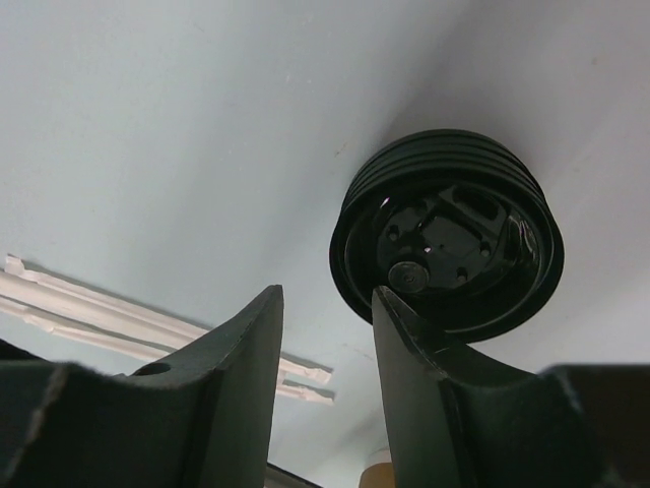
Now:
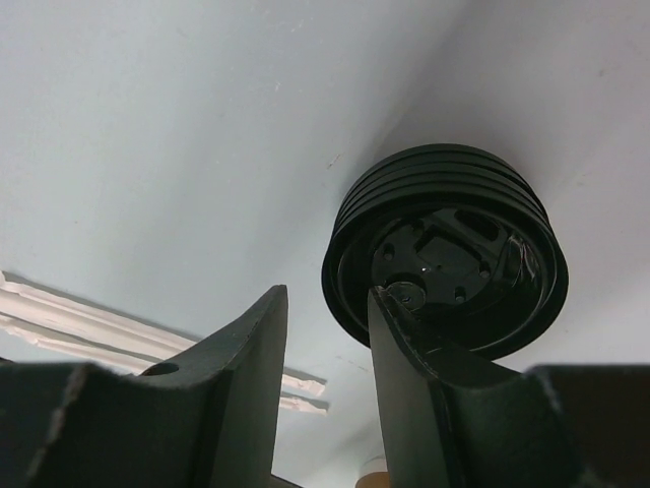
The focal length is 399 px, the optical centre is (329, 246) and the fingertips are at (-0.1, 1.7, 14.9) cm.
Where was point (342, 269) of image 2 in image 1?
[349, 249]
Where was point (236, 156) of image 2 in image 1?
[249, 146]
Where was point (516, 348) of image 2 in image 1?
[516, 324]
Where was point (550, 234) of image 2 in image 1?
[547, 211]
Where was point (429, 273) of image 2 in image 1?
[431, 254]
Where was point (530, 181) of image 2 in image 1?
[528, 165]
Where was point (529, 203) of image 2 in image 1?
[527, 182]
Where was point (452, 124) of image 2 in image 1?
[454, 112]
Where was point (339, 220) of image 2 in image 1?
[347, 199]
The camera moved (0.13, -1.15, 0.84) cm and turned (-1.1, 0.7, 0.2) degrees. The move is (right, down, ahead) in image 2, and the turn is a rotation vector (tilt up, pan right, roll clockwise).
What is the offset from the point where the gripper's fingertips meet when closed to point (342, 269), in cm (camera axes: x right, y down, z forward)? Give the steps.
Same point in image 1: (349, 249)
Lens distortion: small
Without the rotation = (349, 249) rotated by (1.1, -0.7, -0.2) degrees = (344, 241)
Parallax in y = 241 - 269 = -28 px
Pixels from centre = 241 - 246 = -5 px
Depth = (focal length * move down - pixels from centre * move ahead) / parallax = (399 * (-1.15) - (-5) * 0.84) / (-28) = (-458.85 - (-4.2)) / (-28) = -454.65 / (-28) = 16.2 cm
Right of the camera = (x - centre x) * depth / focal length = (342 - 329) * 16.2 / 399 = 0.5 cm
Down from the camera = (y - centre y) * depth / focal length = (269 - 246) * 16.2 / 399 = 0.9 cm
From the fingertips = (right, down, depth) - fingertips = (0.5, 0.9, 16.2) - (-0.1, 1.7, 14.9) = (0.6, -0.8, 1.3) cm
Between the fingers? maybe
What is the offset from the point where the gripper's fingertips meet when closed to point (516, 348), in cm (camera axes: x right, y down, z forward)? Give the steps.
Same point in image 1: (516, 324)
Lens distortion: small
Without the rotation = (516, 324) rotated by (1.1, -0.7, -0.2) degrees = (510, 315)
Parallax in y = 315 - 348 = -33 px
Pixels from centre = 315 - 246 = 69 px
Depth = (focal length * move down - pixels from centre * move ahead) / parallax = (399 * (-1.15) - 69 * 0.84) / (-33) = (-458.85 - 57.96) / (-33) = -516.81 / (-33) = 15.7 cm
Right of the camera = (x - centre x) * depth / focal length = (516 - 329) * 15.7 / 399 = 7.4 cm
Down from the camera = (y - centre y) * depth / focal length = (348 - 246) * 15.7 / 399 = 4.0 cm
From the fingertips = (right, down, depth) - fingertips = (7.4, 4.0, 15.7) - (-0.1, 1.7, 14.9) = (7.5, 2.3, 0.8) cm
Between the fingers? no
